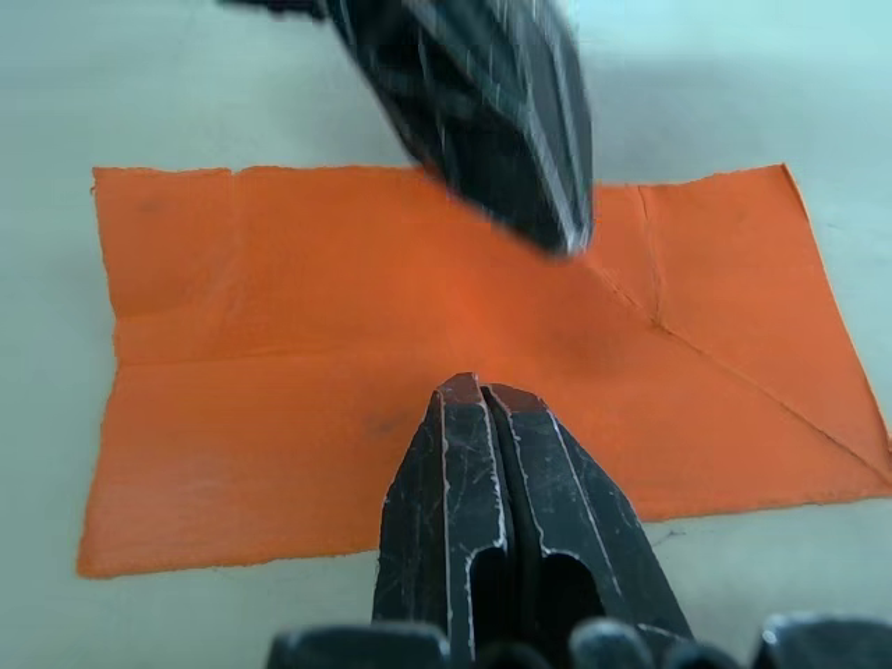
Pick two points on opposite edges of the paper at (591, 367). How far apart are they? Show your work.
Real size ≈ 16.0 cm
Edge pixels: (117, 372), (860, 365)
Apparent size = √((860 − 117)² + (372 − 365)²) = 743 px
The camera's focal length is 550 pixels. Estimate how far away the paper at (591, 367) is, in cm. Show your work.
Depth = focal length × real size ÷ apparent size = 550 × 16.0 ÷ 743 = 11.8 cm
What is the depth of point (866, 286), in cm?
13.2
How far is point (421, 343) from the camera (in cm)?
11.5
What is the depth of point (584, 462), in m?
0.07
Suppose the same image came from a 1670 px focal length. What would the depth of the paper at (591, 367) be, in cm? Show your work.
Depth = focal length × real size ÷ apparent size = 1670 × 16.0 ÷ 743 = 36.0 cm
